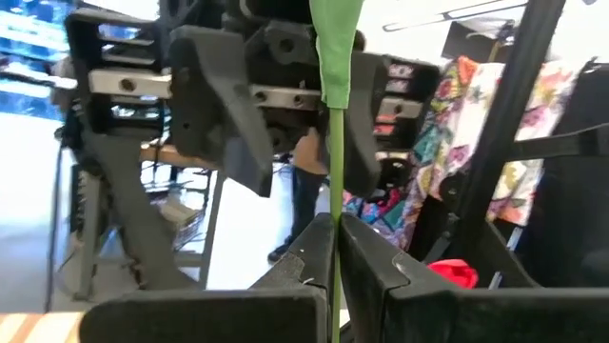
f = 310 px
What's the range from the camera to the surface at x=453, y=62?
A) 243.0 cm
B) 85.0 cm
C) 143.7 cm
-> A
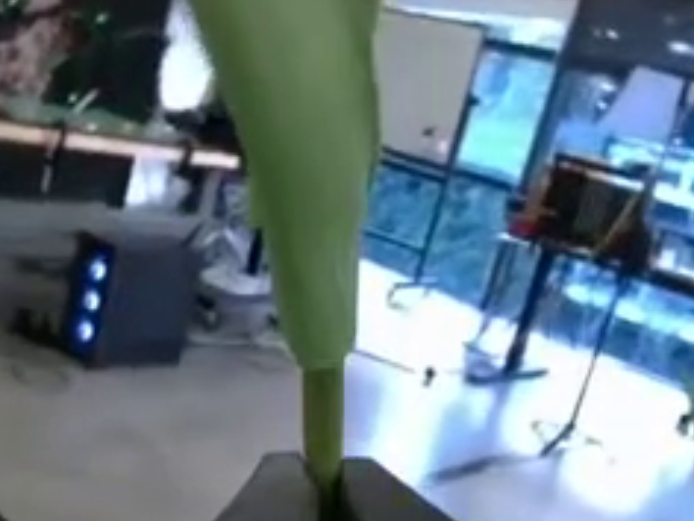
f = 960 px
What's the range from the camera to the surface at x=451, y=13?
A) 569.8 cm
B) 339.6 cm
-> A
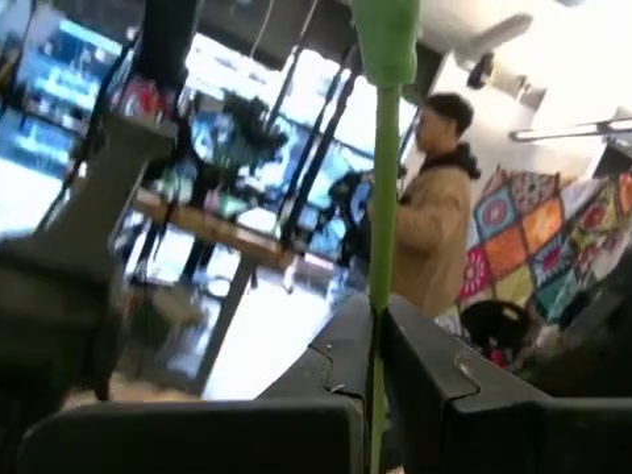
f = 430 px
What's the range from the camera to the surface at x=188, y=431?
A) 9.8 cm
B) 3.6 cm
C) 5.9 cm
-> B
